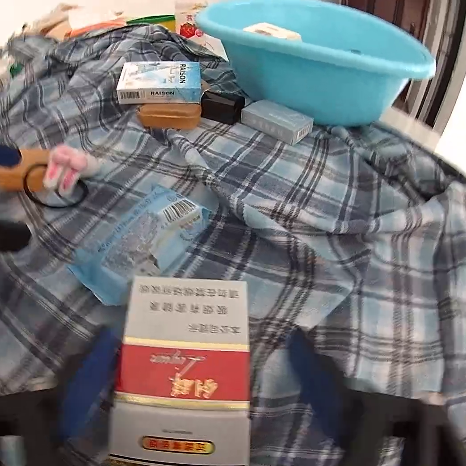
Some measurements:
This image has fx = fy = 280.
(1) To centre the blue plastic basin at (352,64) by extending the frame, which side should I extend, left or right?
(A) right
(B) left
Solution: A
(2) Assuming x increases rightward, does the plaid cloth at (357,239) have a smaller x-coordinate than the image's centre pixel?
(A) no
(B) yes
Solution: A
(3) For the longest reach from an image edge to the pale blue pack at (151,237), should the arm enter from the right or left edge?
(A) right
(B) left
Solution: A
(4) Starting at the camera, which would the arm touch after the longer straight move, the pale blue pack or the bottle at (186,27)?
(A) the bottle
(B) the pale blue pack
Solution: A
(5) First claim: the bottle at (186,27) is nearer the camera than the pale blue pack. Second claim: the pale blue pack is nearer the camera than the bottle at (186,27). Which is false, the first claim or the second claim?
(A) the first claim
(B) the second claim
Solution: A
